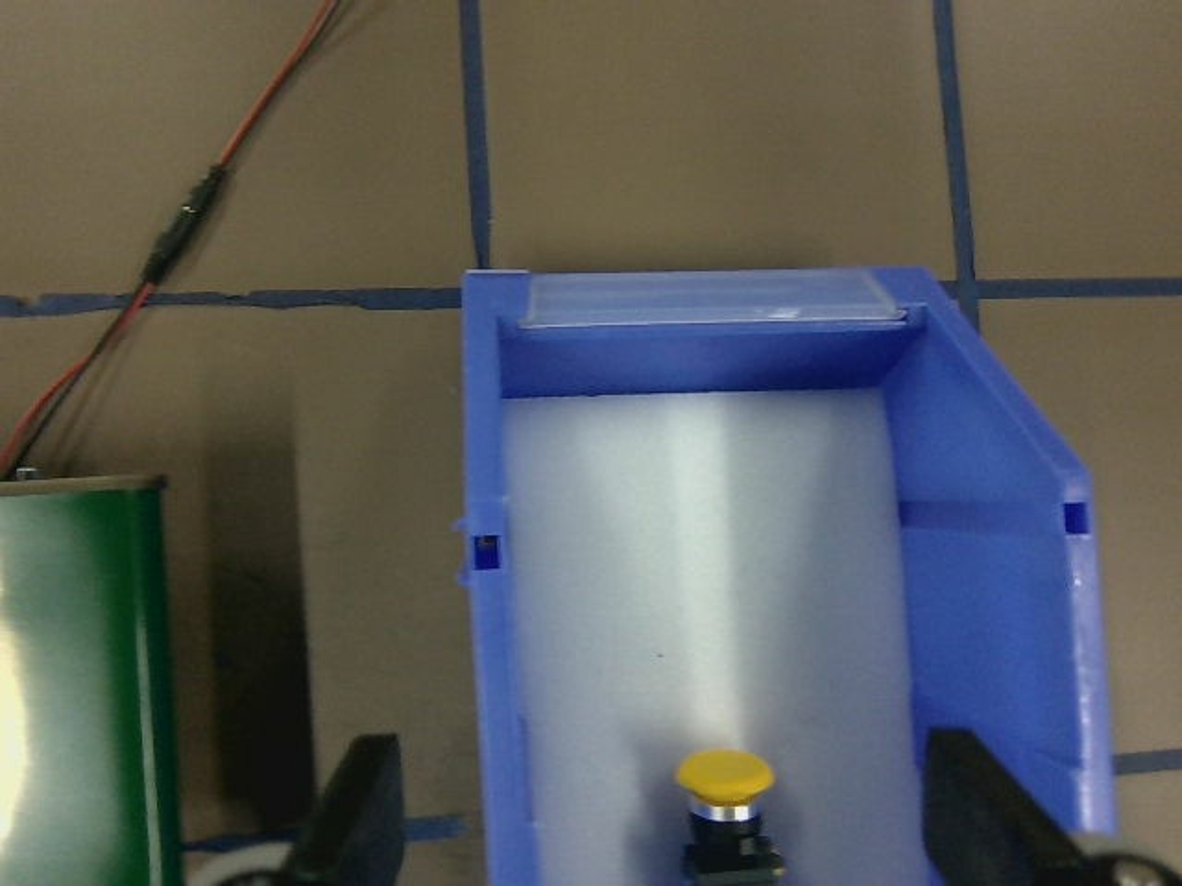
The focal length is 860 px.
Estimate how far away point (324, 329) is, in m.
0.393
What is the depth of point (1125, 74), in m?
0.444
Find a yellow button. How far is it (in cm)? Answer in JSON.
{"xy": [721, 776], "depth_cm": 34.4}
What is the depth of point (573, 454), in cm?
37.3
